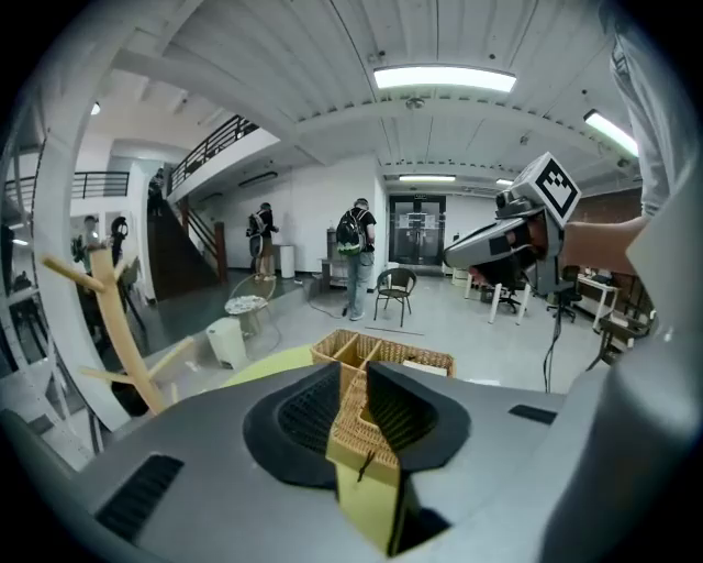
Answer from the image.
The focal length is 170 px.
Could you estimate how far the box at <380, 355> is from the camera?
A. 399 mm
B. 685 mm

A

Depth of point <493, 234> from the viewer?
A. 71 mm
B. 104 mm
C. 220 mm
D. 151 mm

D

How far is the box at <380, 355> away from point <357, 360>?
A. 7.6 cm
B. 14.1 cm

A

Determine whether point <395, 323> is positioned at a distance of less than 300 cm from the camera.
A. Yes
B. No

A

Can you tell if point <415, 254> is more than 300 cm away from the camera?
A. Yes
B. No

A

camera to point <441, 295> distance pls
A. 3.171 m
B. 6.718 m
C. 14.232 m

A

